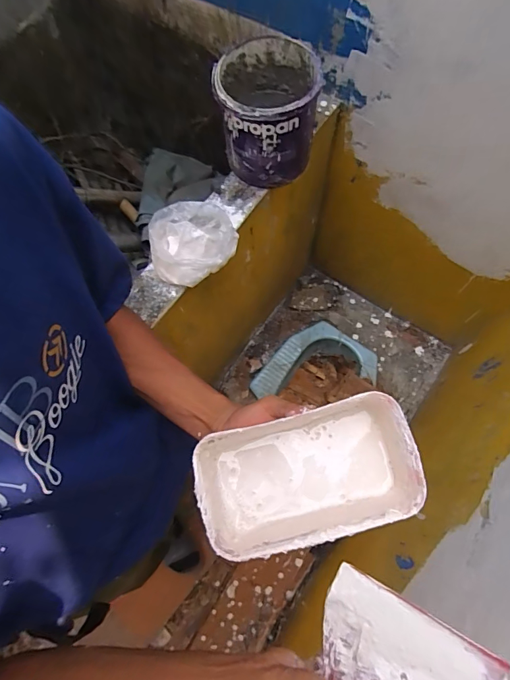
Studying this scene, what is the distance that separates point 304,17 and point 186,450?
0.845m

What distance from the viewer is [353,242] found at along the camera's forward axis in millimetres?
1238

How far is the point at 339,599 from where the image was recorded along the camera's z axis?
31.3 centimetres

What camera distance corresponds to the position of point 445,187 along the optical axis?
35.57 inches

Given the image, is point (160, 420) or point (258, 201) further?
point (258, 201)

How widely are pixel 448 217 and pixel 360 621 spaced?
91.0 cm

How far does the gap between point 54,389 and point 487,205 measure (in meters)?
0.936

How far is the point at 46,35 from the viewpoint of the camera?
110.4cm

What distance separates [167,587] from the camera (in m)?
1.255

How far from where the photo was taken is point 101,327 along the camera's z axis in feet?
1.255

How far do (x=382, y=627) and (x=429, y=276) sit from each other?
41.13 inches

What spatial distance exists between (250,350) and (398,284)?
552 mm

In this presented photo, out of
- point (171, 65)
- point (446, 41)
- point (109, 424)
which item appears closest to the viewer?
point (109, 424)

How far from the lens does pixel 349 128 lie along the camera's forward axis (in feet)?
3.040

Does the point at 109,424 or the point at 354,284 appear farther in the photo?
the point at 354,284

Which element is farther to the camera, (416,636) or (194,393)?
(194,393)

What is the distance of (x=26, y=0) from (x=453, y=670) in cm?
151.0

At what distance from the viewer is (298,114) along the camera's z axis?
672mm

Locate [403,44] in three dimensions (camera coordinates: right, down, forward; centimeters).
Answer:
(26.7, -53.0, 71.3)

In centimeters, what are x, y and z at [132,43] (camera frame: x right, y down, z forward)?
(-34.0, -82.3, 110.5)

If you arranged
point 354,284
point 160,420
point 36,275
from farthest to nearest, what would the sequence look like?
point 354,284
point 160,420
point 36,275

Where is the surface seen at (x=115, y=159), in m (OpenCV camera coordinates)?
(-0.518, -0.672, 1.478)

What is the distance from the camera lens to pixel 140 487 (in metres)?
0.500
